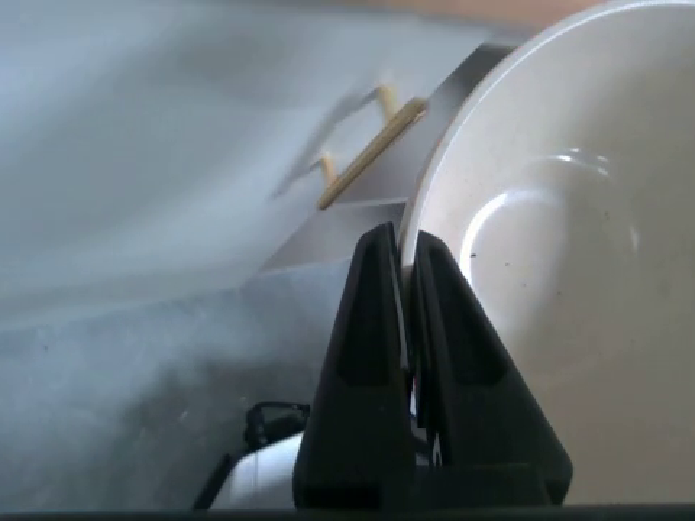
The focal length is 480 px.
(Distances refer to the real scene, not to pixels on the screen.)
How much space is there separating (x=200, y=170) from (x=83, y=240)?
13.0 cm

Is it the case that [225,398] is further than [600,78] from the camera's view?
Yes

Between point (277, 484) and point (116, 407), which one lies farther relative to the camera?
point (116, 407)

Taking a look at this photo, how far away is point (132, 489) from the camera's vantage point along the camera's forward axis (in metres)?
0.726

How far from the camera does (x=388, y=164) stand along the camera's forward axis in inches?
22.65

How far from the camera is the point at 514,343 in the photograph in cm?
16.2

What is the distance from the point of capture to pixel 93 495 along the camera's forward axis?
70.4 cm

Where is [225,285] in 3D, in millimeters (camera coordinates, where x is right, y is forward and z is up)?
(-184, 719, -38)

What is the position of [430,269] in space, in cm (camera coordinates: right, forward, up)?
(1.7, 9.5, -0.2)

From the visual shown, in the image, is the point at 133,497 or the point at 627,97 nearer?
the point at 627,97

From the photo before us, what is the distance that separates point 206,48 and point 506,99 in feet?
0.338

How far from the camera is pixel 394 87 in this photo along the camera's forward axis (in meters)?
0.235

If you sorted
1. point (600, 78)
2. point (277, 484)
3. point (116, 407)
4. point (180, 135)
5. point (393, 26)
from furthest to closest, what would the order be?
point (116, 407) > point (277, 484) > point (180, 135) > point (393, 26) > point (600, 78)

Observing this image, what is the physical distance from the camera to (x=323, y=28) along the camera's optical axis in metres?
0.169

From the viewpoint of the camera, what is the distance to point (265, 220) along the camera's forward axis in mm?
439

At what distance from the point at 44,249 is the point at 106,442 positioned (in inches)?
19.78

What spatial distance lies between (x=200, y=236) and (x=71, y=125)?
0.796ft

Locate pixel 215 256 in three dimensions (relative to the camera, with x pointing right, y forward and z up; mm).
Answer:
(-146, 527, 4)

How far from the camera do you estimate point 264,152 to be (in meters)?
0.278

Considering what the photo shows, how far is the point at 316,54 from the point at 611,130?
4.36 inches

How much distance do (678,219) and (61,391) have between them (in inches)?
31.86

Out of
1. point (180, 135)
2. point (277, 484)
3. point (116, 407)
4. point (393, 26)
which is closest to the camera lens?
point (393, 26)

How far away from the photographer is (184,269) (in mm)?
549
